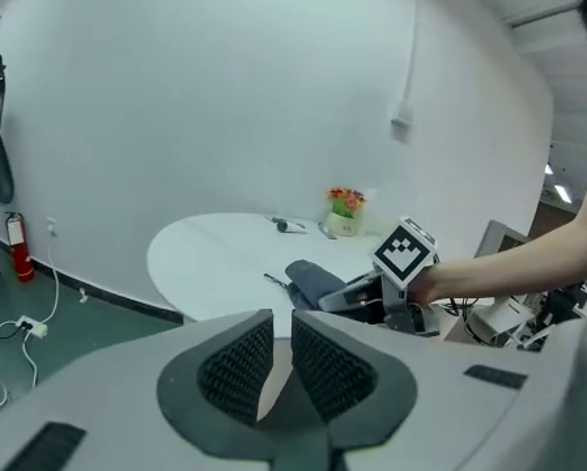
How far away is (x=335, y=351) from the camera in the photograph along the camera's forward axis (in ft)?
0.257

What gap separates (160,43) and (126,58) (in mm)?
180

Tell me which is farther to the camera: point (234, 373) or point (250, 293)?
point (250, 293)

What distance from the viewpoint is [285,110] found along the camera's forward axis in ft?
2.299

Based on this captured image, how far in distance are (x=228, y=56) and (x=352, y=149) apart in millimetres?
657

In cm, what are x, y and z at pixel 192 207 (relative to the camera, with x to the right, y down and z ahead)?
(-44.1, -11.8, 79.7)

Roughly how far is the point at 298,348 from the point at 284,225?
1.875 feet

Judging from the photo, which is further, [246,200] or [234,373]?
[246,200]

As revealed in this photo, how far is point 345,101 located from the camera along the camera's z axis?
2.338 ft

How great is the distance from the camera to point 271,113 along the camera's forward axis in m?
0.698

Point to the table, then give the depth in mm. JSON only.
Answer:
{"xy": [208, 255], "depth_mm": 426}

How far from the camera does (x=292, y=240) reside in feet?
2.090

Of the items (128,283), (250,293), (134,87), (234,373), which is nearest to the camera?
(234,373)

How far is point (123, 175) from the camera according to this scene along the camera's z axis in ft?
2.281

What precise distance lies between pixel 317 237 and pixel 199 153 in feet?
1.917

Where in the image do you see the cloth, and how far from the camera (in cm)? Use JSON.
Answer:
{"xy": [313, 276], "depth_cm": 34.7}

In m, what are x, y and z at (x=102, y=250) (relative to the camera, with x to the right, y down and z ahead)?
(-1.025, 0.110, 0.808)

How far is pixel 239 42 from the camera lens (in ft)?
1.848

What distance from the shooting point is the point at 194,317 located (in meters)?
0.265
